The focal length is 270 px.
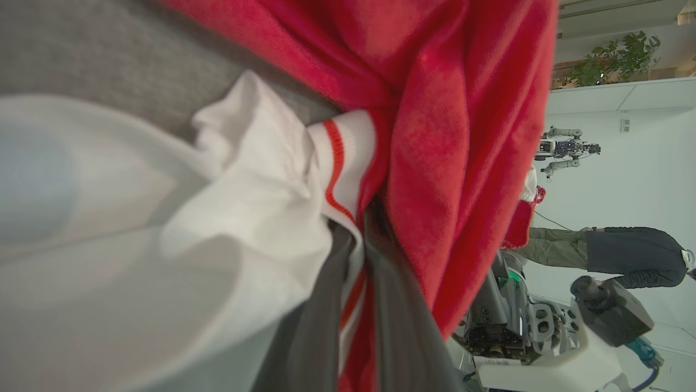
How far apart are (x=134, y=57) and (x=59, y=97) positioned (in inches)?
0.52

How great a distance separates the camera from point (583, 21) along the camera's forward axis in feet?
9.539

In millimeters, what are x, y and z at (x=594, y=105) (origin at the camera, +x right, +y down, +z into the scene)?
(2654, -910, 2759)

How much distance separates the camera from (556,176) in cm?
297.1

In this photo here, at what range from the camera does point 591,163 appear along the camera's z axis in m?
2.784

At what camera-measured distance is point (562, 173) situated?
9.613 feet

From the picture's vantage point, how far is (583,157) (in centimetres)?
283.1

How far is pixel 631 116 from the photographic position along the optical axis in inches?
103.15

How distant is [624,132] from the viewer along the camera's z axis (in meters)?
2.638

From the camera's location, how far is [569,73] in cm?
348.5

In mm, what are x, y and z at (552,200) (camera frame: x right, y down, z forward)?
(2323, 138, 2972)
